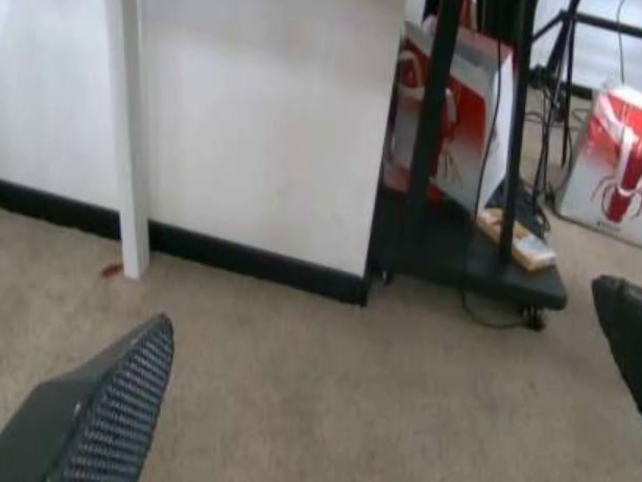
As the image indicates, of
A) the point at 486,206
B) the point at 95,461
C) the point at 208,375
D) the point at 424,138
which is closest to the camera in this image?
the point at 95,461

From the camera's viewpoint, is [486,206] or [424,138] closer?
[424,138]

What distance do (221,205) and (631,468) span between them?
2.578ft

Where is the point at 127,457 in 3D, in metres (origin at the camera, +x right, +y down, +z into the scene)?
(-0.037, 0.031, 0.097)

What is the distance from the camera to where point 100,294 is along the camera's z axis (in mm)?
900

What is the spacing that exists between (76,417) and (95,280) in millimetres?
916

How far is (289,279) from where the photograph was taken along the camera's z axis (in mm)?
997

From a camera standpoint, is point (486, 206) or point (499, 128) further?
point (486, 206)

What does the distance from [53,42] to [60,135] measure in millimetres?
129

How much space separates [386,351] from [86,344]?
0.502 m

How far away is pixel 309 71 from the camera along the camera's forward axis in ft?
2.829

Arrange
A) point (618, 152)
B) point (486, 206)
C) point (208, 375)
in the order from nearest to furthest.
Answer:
point (208, 375), point (486, 206), point (618, 152)

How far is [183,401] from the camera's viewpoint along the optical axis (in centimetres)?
75.3

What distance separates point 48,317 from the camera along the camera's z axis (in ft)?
2.759

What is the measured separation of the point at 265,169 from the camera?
3.065ft

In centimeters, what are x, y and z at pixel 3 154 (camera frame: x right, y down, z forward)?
(-60.9, -12.3, 100.1)

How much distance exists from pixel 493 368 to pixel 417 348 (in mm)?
145

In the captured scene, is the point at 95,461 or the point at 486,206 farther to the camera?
the point at 486,206

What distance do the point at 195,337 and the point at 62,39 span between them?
457 mm

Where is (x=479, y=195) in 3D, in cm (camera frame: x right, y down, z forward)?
(34.9, -7.2, 109.8)

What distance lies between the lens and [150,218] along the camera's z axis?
3.282ft

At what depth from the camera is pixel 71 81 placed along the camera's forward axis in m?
0.932

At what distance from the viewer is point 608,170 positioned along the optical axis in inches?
55.00
